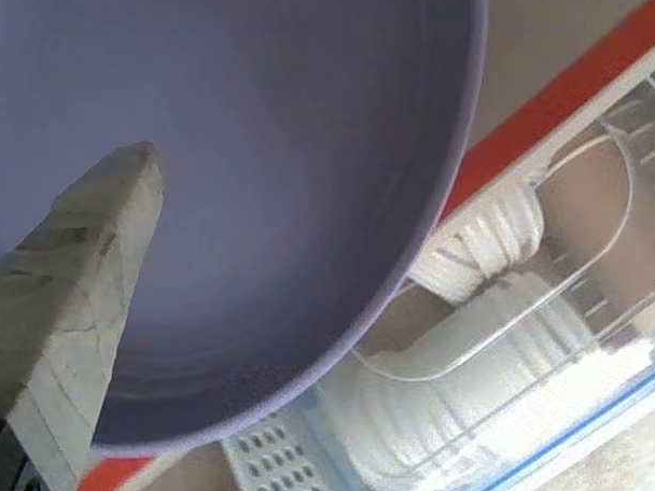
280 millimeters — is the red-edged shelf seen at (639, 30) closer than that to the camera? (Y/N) Y
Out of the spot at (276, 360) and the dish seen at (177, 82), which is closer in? the spot at (276, 360)
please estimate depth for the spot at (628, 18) around 148 millimeters
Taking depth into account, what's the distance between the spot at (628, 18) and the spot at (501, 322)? around 247 millimeters
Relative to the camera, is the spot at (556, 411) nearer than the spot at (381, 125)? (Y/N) N
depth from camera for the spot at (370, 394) around 399 millimeters
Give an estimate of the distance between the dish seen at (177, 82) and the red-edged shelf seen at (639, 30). around 130 millimeters
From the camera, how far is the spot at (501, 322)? around 375 millimeters
